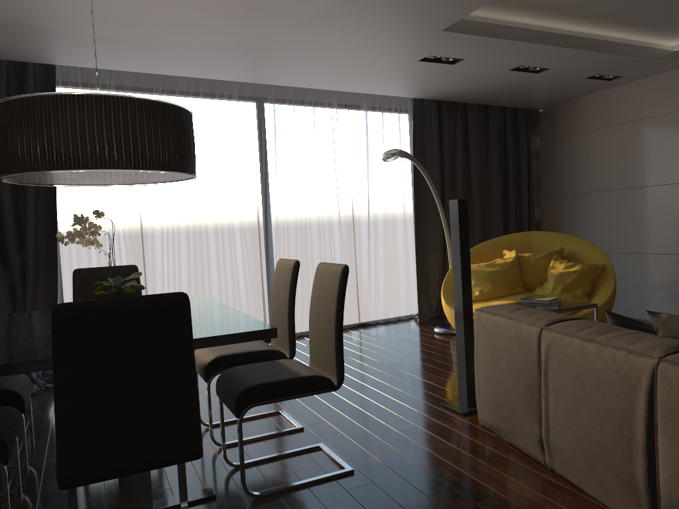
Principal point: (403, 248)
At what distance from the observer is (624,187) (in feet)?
20.5

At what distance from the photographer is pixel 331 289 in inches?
108

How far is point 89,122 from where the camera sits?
2300mm

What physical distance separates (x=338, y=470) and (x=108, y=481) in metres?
1.08

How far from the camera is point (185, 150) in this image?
2.63m

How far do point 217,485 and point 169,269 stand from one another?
321 cm

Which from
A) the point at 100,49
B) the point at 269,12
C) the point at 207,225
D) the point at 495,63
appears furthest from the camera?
the point at 207,225

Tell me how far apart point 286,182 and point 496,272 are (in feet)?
7.93

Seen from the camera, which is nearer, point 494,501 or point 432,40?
point 494,501

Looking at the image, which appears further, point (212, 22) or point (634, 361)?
point (212, 22)

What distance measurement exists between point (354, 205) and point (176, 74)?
90.5 inches

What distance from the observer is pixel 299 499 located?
2.46 m

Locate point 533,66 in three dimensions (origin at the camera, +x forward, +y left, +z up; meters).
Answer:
(5.28, -1.18, 1.65)

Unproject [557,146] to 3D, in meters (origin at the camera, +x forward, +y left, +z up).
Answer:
(7.24, -1.92, 1.27)

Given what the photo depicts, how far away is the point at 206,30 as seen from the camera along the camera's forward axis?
12.8ft

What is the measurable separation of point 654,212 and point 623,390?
173 inches

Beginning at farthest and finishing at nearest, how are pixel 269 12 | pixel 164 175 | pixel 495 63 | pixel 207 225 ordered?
1. pixel 207 225
2. pixel 495 63
3. pixel 269 12
4. pixel 164 175

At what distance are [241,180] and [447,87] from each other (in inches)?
89.3

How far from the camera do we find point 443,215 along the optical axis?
584 centimetres

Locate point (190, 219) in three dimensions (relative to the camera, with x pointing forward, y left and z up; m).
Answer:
(5.49, 2.01, 0.27)

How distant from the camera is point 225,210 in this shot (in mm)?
5697

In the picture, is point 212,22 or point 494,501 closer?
point 494,501

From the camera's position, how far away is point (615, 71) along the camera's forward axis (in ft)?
18.5
